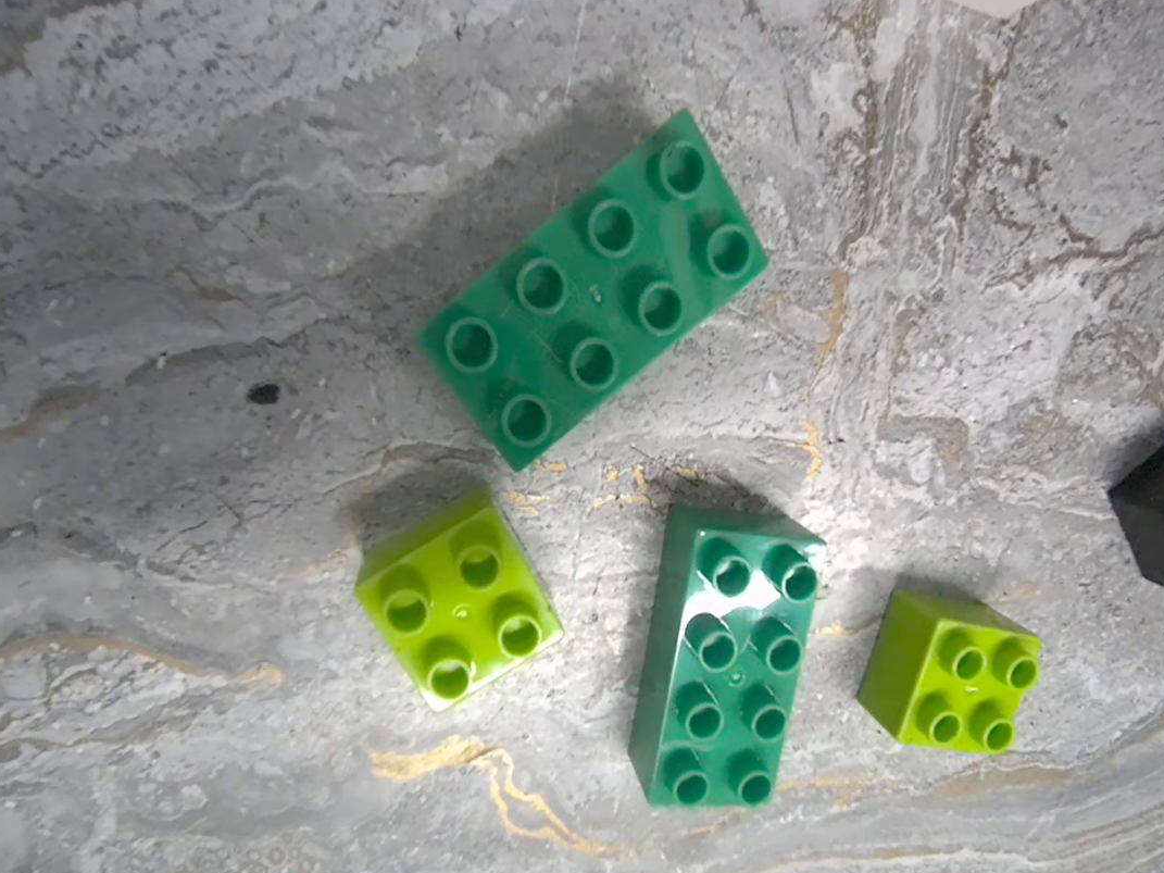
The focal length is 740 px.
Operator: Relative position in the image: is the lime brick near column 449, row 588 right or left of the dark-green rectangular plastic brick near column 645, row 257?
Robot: left
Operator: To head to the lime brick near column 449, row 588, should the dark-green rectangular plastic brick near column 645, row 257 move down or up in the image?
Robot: down
